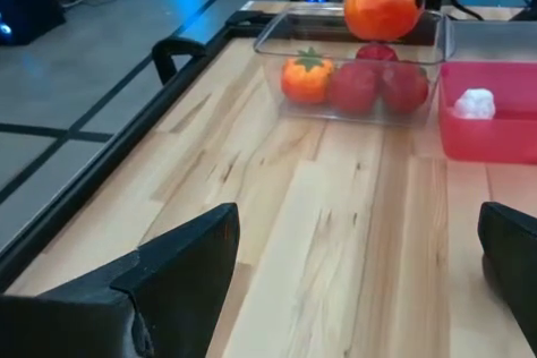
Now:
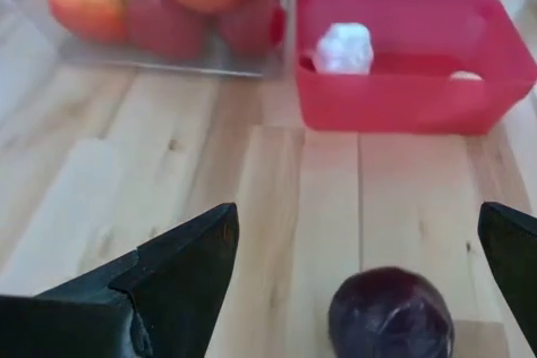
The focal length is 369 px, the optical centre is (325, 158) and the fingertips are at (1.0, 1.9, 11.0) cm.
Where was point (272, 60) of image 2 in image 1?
[420, 115]
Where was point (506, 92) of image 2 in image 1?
out of view
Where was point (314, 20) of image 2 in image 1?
[452, 88]
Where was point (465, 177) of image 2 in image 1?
out of view
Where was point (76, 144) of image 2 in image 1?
[299, 164]
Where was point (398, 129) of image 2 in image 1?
[516, 161]
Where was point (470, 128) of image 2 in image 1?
out of view
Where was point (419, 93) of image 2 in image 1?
[534, 133]
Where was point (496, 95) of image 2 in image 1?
out of view
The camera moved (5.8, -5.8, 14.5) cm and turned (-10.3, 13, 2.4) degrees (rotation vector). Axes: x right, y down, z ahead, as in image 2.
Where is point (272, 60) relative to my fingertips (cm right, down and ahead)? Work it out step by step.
In image 1: (420, 115)
Lens distortion: small
Corrected for the turn = (420, 115) rotated by (10.3, -13, -2.4) degrees = (333, 46)
Parallax in x = 333 - 272 = 61 px
Pixels from centre = 333 - 325 = 8 px
Depth = (focal length × move right - pixels from centre × move ahead) / parallax = (369 × 5.8 - 8 × 14.5) / 61 = (2140.2 - 116) / 61 = 2024.2 / 61 = 33.2 cm
Right of the camera = (x - centre x) × depth / focal length = (272 - 325) × 33.2 / 369 = -4.8 cm
Down from the camera = (y - centre y) × depth / focal length = (60 - 158) × 33.2 / 369 = -8.8 cm
From the fingertips = (right, down, depth) - fingertips = (-4.8, -8.8, 33.2) - (1.0, 1.9, 11.0) = (-5.8, -10.7, 22.2) cm
If I closed now, would that point be between the fingertips? no
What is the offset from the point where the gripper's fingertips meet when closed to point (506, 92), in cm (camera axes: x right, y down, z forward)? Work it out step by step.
In image 1: out of view, so can't triangulate
Estimated depth ≈ 27.2 cm
Right of the camera ≈ 13.5 cm
Down from the camera ≈ -4.9 cm
From the fingertips = (right, down, depth) - fingertips = (13.5, -4.9, 27.2) - (1.0, 1.9, 11.0) = (12.5, -6.8, 16.2) cm
If I closed now, would that point be between the fingertips? no
